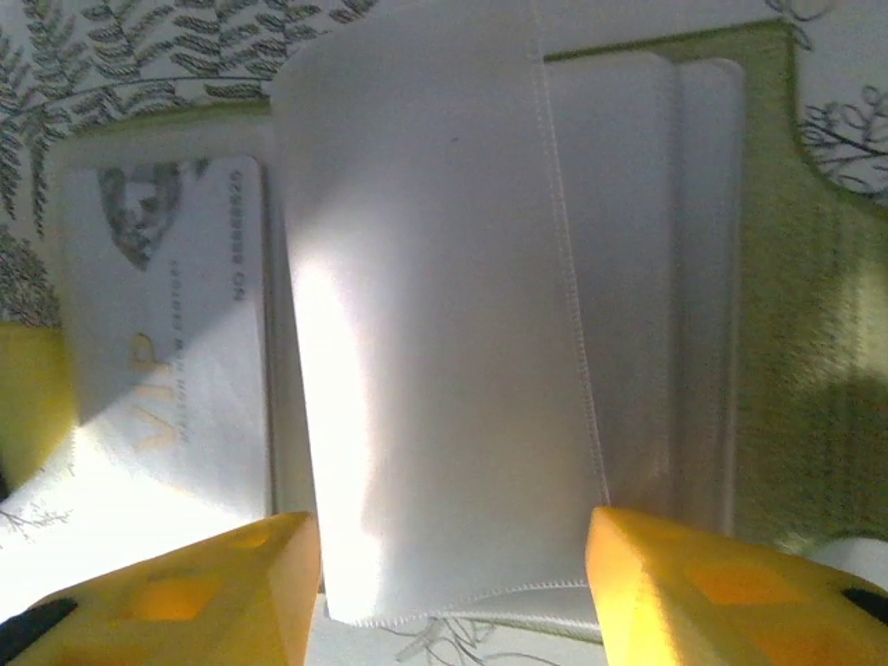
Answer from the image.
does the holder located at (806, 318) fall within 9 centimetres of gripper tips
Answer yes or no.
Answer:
Yes
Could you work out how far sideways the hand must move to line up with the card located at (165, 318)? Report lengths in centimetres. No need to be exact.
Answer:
6 to the left
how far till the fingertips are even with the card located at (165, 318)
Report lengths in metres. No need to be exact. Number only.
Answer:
0.04
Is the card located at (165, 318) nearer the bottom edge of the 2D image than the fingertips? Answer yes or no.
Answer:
No
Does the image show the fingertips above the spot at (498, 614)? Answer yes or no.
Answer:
Yes
